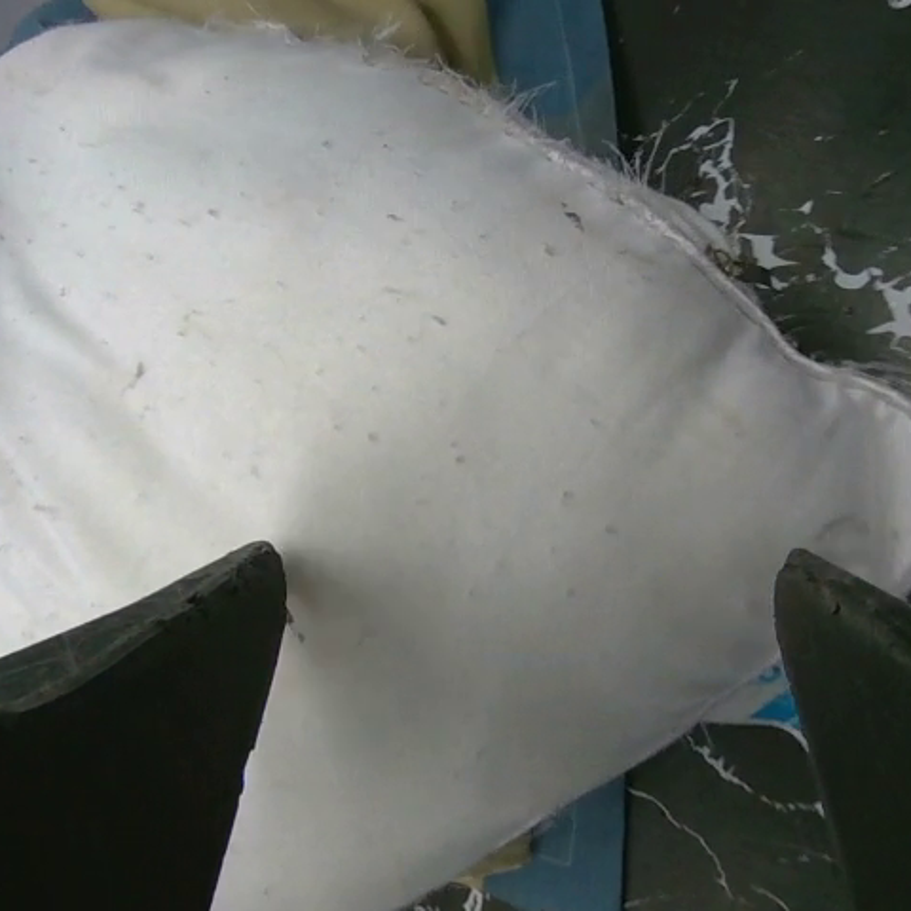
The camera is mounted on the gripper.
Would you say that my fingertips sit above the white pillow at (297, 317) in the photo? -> No.
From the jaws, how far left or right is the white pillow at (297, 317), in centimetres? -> Measured sideways from the fingers, the position of the white pillow at (297, 317) is 4.4 cm left.
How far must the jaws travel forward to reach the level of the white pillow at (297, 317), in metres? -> The remaining forward travel before the fingers are even with the white pillow at (297, 317) is 0.039 m.
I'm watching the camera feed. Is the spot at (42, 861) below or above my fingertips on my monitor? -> The spot at (42, 861) appears below the fingertips in the picture.
